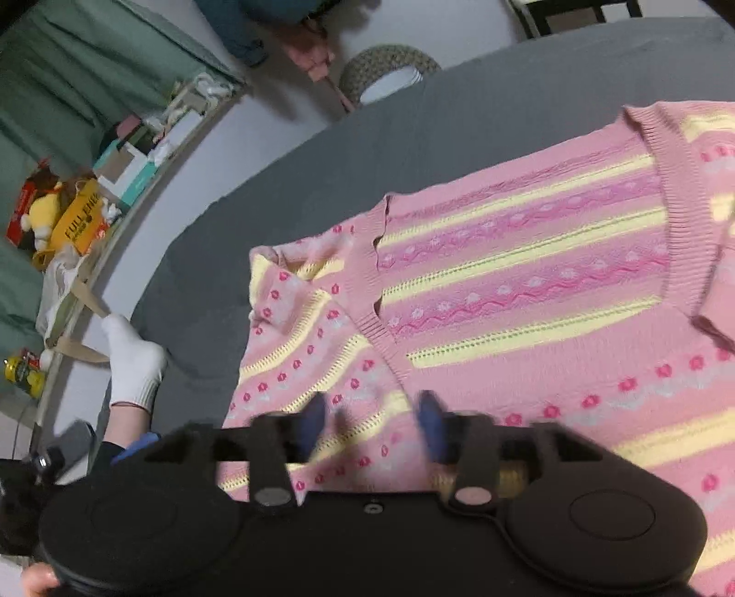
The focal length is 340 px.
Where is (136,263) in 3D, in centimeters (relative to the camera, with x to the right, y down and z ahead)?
(-60.4, -13.1, 70.9)

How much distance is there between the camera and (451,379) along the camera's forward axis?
16.4 centimetres

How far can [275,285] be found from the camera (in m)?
0.22

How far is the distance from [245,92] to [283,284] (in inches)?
49.36

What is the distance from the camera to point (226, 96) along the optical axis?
0.95 metres

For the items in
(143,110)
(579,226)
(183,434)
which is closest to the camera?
(183,434)

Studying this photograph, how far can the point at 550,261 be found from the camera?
0.16 metres

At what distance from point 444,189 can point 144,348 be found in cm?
46.8

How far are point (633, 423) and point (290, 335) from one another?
0.20 m

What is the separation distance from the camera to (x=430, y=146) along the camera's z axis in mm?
276

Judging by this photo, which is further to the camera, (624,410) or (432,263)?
(432,263)

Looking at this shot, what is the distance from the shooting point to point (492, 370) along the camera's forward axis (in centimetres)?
15.3

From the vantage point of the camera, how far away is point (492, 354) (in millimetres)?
157

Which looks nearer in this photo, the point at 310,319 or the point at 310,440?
the point at 310,440

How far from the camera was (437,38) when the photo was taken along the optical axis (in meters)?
1.07

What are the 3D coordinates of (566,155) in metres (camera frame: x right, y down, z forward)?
(0.125, -0.104, 0.180)

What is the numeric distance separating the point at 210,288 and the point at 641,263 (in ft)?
1.49

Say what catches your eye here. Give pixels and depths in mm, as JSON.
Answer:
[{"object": "cluttered shelf", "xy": [92, 207], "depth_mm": 807}, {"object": "sleeve", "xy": [303, 322], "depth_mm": 224}, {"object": "woven stool", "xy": [386, 69], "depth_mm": 1194}, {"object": "sweater", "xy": [528, 285], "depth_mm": 161}, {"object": "grey table cover", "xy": [322, 152], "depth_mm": 415}]
